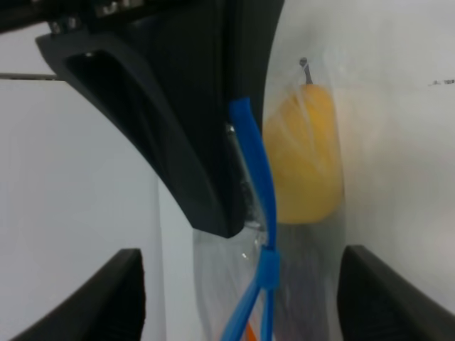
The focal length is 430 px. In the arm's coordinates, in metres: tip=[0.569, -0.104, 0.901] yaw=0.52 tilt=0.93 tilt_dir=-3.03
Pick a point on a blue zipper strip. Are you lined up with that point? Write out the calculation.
Blue zipper strip: pixel (257, 177)
Going straight down, the gripper lands at: (244, 277)
Gap right in the image ≈ 0.005 m
Gap up in the image ≈ 0.029 m
Image right, in the arm's axes = (cos(yaw), sin(yaw)) = (cos(0.52), sin(0.52)) = (0.868, 0.497)
Image up, in the arm's axes = (-sin(yaw), cos(yaw)) = (-0.497, 0.868)
Move = gap right × image right + gap up × image up = 0.005 × (0.868, 0.497) + 0.029 × (-0.497, 0.868) = (-0.010, 0.028) m
Goal = tip + move = (0.569, -0.104) + (-0.010, 0.028) = (0.559, -0.076) m
Distance to move = √((-0.010)² + 0.028²) = 0.030 m
Lined up (within 0.02 m)? 0.030 ≥ 0.02, so no
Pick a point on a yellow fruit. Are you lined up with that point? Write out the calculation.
Yellow fruit: pixel (306, 163)
Going straight down, the gripper lands at: (244, 277)
Gap right in the image ≈ -0.064 m (as if seen from straight overhead; perspective puts the point's pixel right of the landing spot)
Gap up in the image ≈ 0.026 m
Image right, in the arm's axes = (cos(yaw), sin(yaw)) = (cos(0.52), sin(0.52)) = (0.868, 0.497)
Image up, in the arm's axes = (-sin(yaw), cos(yaw)) = (-0.497, 0.868)
Move = gap right × image right + gap up × image up = -0.064 × (0.868, 0.497) + 0.026 × (-0.497, 0.868) = (-0.068, -0.009) m
Goal = tip + move = (0.569, -0.104) + (-0.068, -0.009) = (0.501, -0.113) m
Distance to move = √((-0.068)² + (-0.009)²) = 0.069 m
Lined up (within 0.02 m)? 0.069 ≥ 0.02, so no
